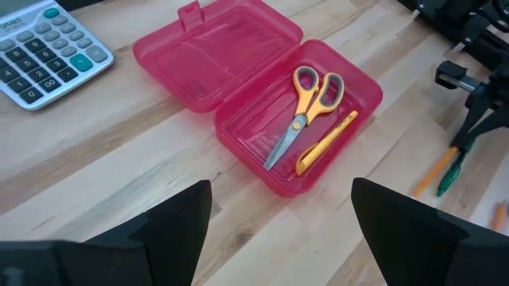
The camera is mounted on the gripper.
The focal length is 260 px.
Input: How far should I advance the hand so its fingertips are level with the yellow pen?
Output: Roughly 0.220 metres.
Input: What direction, left or right, puts the gripper in line with the yellow pen?
Output: Right.
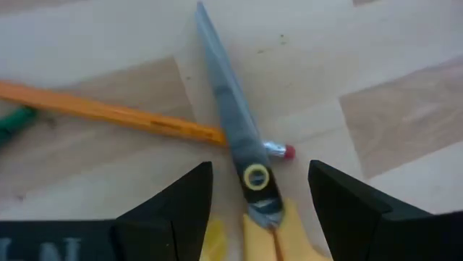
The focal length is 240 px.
Input: What direction, left or right, puts the gripper in line with the orange pencil located at <108, 112>?
Output: Left.
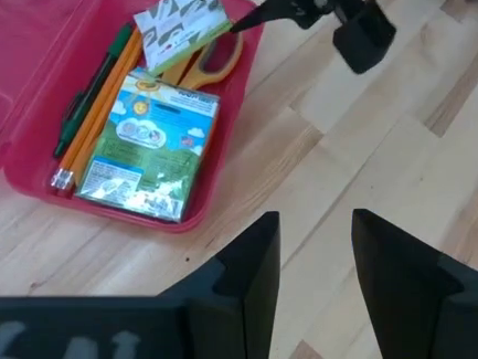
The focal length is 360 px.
Input: What direction, left or right, puts the gripper in line with the yellow-handled scissors located at <214, 60>?
Output: Left.
